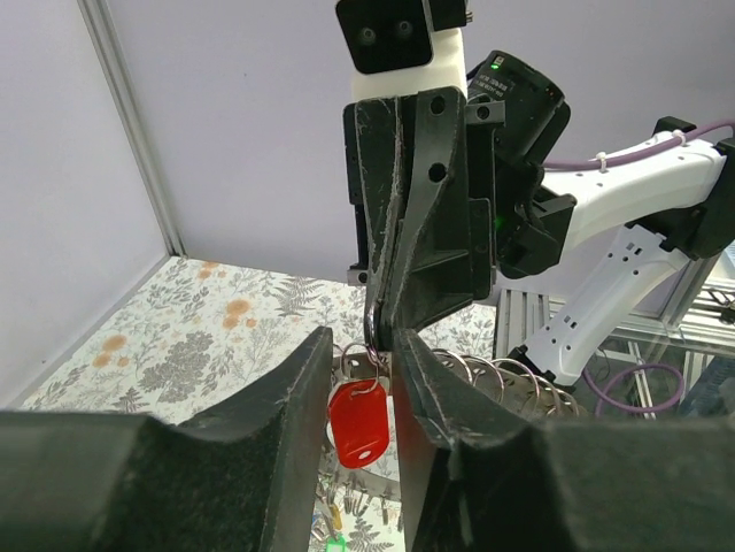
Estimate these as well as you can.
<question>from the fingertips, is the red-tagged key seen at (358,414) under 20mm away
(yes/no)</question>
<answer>no</answer>
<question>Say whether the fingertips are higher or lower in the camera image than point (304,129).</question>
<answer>lower</answer>
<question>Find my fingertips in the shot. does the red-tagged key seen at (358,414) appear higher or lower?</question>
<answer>lower</answer>
